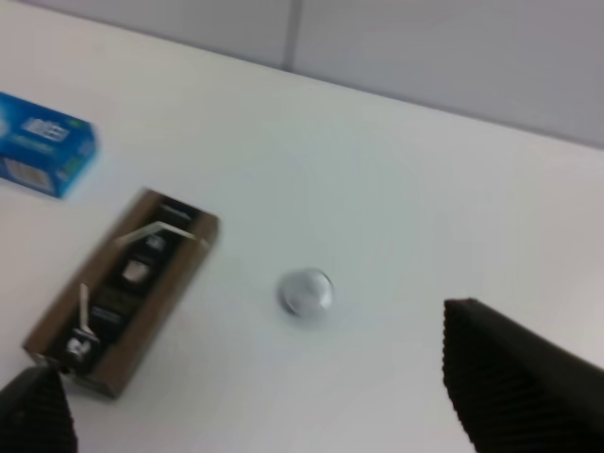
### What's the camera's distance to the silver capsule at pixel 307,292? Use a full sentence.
In this image, the depth of the silver capsule at pixel 307,292 is roughly 40.4cm.

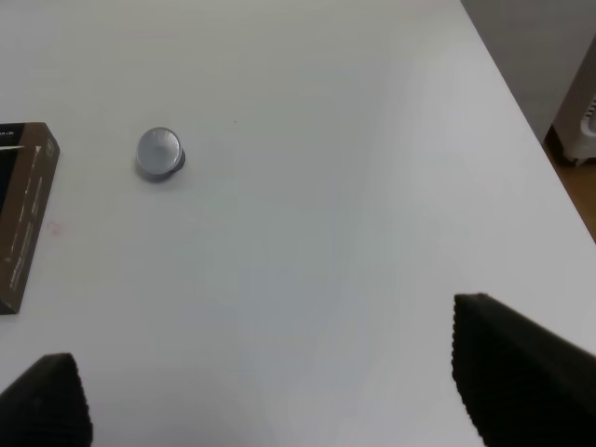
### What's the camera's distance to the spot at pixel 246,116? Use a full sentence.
In this image, the depth of the spot at pixel 246,116 is roughly 47.9cm.

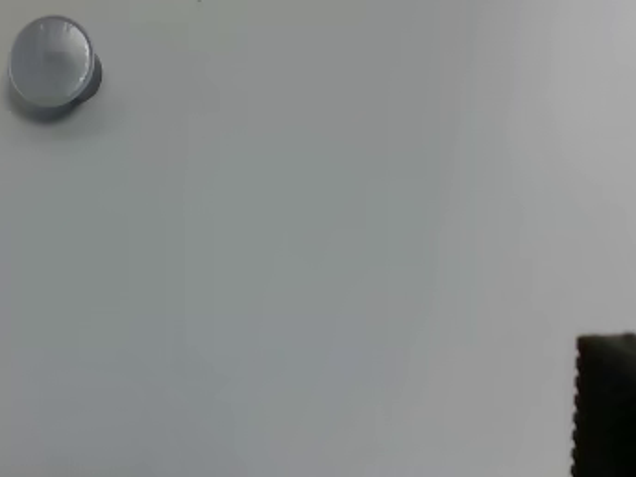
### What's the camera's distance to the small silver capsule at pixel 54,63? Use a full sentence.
In this image, the depth of the small silver capsule at pixel 54,63 is roughly 41.6cm.

